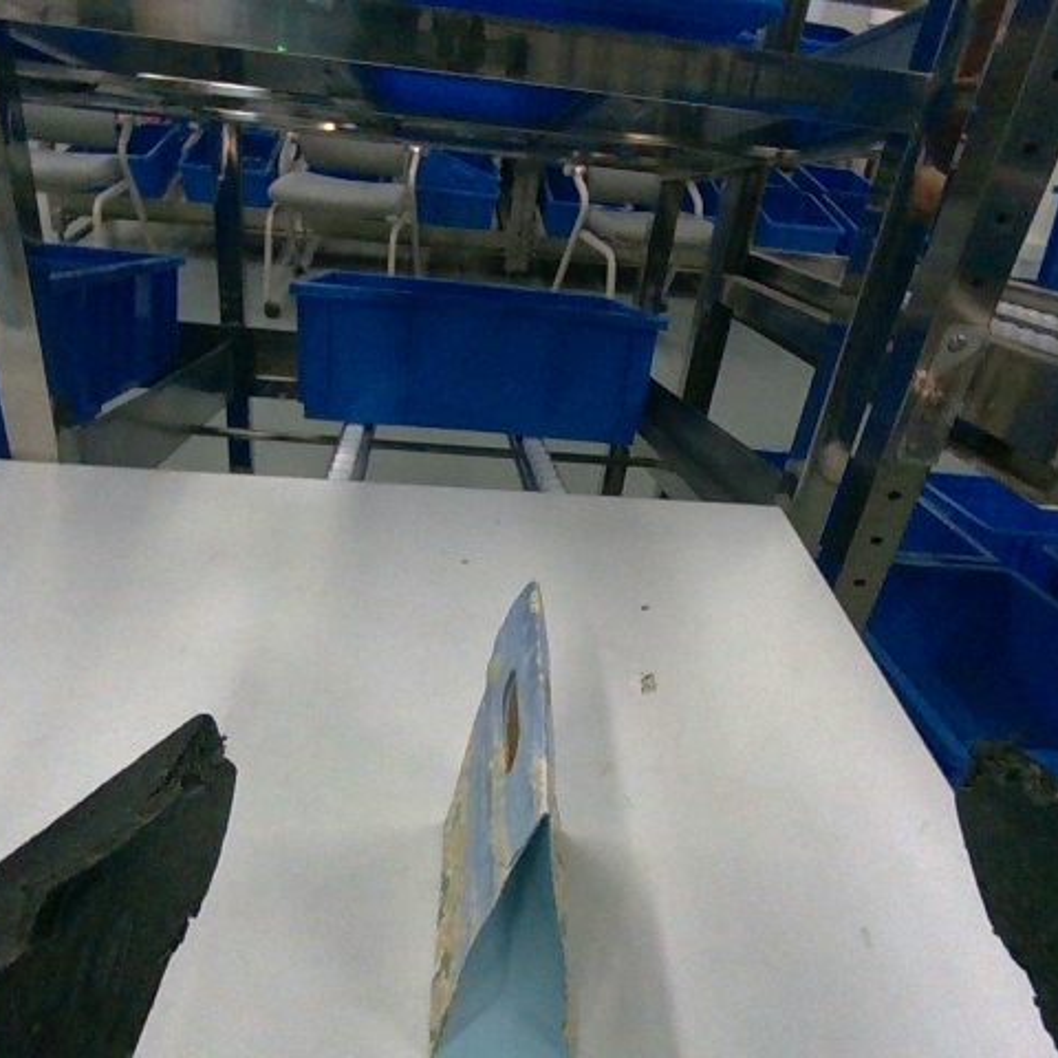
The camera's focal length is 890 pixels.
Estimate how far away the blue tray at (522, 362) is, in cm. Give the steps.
Actual size: about 43.7 cm
Edges: (300, 342), (649, 374)
Apparent size = sqrt((649 - 300)^2 + (374 - 342)^2) = 350 px
Depth = focal length * actual size / apparent size = 890 * 43.7 / 350 = 111.1 cm
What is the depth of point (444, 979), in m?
0.353
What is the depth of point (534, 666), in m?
0.322
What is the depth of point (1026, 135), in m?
0.641
